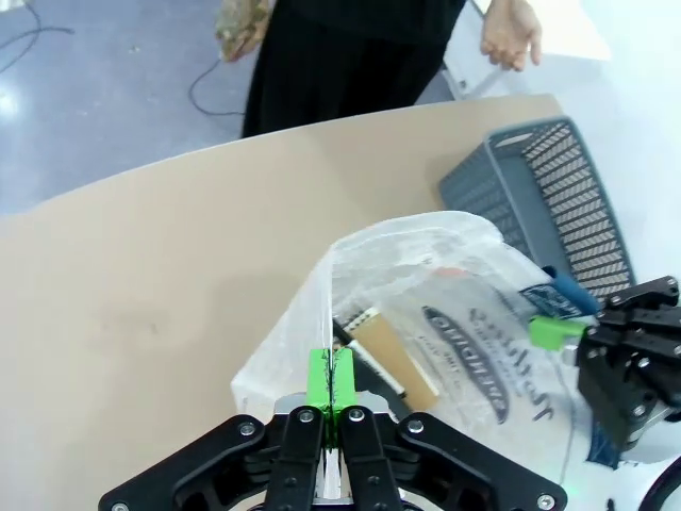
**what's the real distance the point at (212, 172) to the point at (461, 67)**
173.9cm

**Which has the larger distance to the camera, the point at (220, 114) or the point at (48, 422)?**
The point at (220, 114)

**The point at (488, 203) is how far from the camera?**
43.6cm

